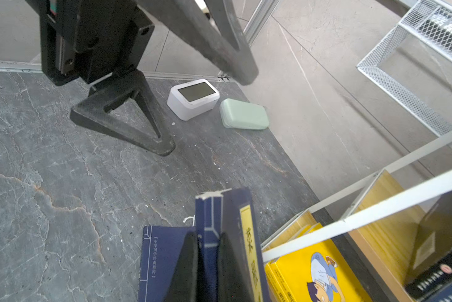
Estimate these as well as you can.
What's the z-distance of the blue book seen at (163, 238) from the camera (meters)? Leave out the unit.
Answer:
0.318
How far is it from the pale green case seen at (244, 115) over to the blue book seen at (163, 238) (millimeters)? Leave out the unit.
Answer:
353
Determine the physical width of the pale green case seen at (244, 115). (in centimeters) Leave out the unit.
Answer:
7.5
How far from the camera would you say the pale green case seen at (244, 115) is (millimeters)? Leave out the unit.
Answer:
570
